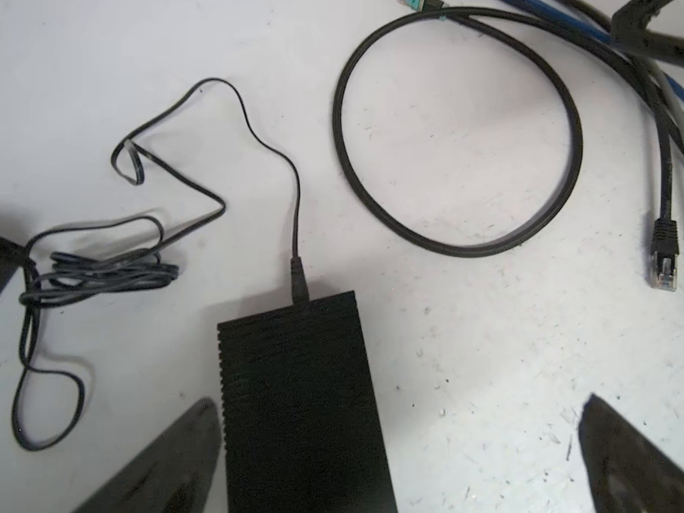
State whether the switch at pixel column 299, row 411 appears left or right of the gripper.
Left.
Along the line the hand is pointing, how far ahead of the fingertips does the switch at pixel column 299, row 411 lie? Round it.
5 cm.
